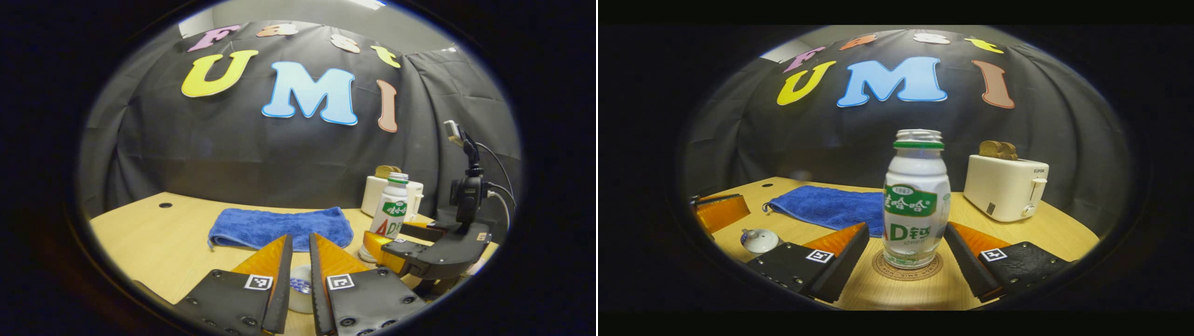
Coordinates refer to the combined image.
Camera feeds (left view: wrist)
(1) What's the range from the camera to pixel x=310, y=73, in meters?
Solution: 0.549 m
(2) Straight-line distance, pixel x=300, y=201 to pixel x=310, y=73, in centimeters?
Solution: 65.0 cm
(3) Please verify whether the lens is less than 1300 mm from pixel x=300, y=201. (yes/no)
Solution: Yes
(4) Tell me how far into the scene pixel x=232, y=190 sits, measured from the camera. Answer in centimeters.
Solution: 57.5 cm
